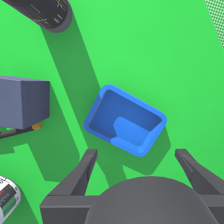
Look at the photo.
Prompt: Estimate depth: pixel <151, 41>.
(1) 0.168 metres (2) 0.305 metres
Response: 1

Prompt: Checking: how far is the cube at <11, 101> from my camera right now?
(1) 0.148 metres (2) 0.084 metres (3) 0.262 metres (4) 0.461 metres
Response: 1

Prompt: What's farther from the viewpoint: the pen at <8, 133> or pixel <6, 222>?
(1) pixel <6, 222> (2) the pen at <8, 133>
Response: 1

Prompt: I need the actual distance from pixel <14, 22> to the cube at <11, 101>, not the on-screen one.
(1) 0.111 metres (2) 0.023 metres (3) 0.065 metres (4) 0.038 metres
Response: 1

Prompt: What's the distance to the tray at <124, 120> from the camera position?
(1) 0.393 metres (2) 0.799 metres (3) 0.194 metres
Response: 3

